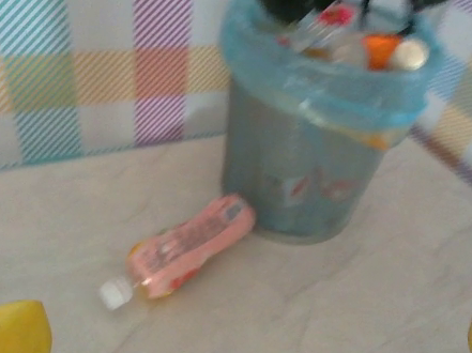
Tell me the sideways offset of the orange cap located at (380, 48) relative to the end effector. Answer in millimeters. Something like 140 mm right.
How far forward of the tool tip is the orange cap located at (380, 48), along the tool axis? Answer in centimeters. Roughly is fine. About 41 cm.
